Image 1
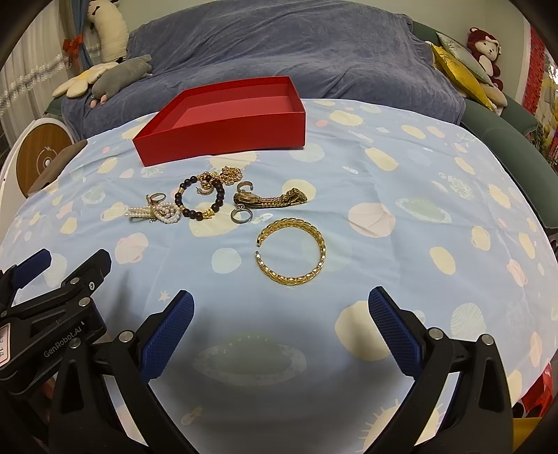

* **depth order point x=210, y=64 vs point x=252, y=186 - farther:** point x=210, y=64
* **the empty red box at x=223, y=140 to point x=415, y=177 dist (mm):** 255
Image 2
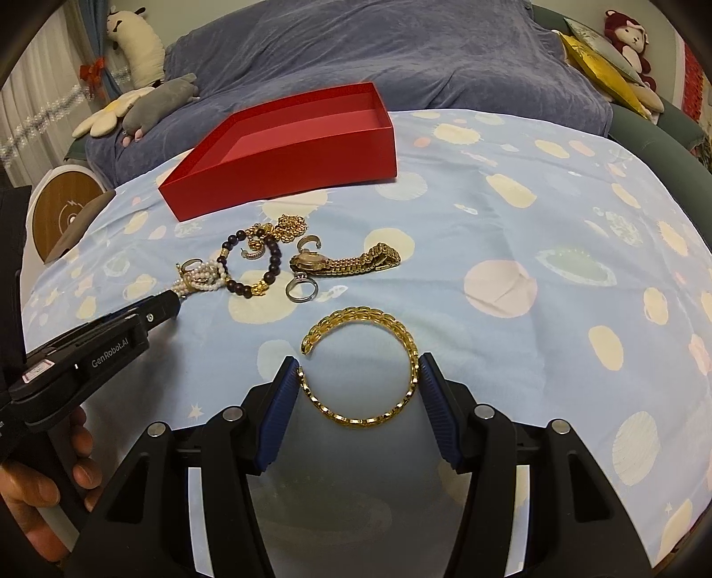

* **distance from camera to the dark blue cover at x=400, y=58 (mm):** 749
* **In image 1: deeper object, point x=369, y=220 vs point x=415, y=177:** point x=415, y=177
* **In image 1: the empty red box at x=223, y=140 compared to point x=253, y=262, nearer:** point x=253, y=262
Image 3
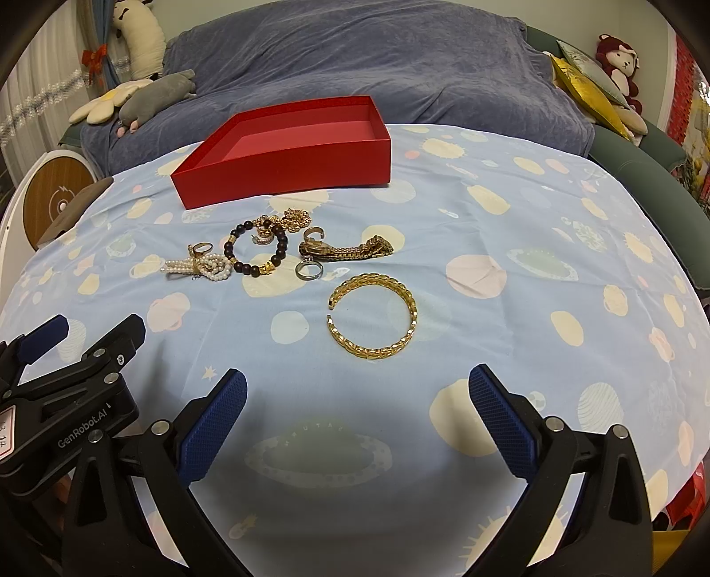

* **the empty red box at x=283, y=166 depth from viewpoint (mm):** 245
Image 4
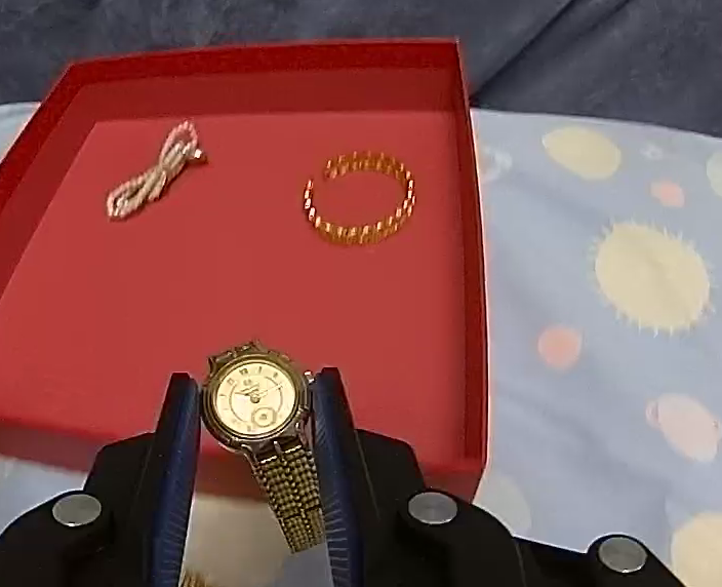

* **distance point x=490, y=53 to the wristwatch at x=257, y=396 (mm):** 693
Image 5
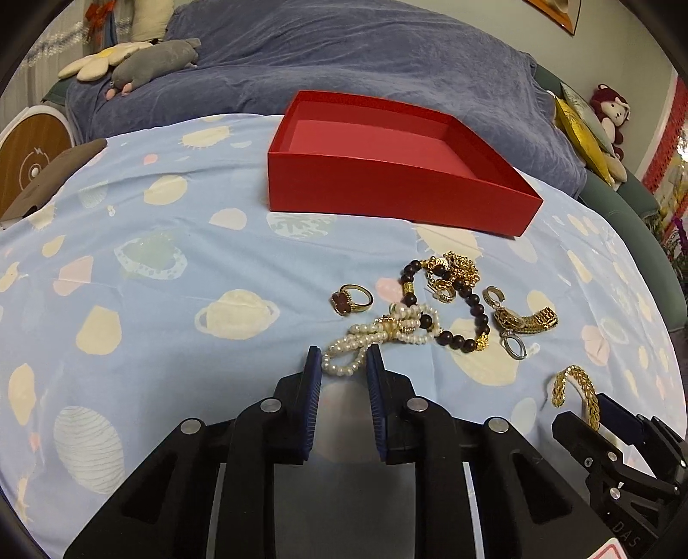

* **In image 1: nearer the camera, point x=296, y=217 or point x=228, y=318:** point x=228, y=318
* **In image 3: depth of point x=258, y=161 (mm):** 237
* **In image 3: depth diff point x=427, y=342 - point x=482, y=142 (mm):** -211
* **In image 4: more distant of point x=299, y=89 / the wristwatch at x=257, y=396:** point x=299, y=89
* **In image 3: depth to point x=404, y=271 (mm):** 195
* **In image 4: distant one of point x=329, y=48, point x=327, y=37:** point x=327, y=37
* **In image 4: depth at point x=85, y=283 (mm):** 299
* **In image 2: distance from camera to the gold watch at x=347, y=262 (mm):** 178
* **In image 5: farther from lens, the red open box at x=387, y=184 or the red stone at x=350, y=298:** red open box
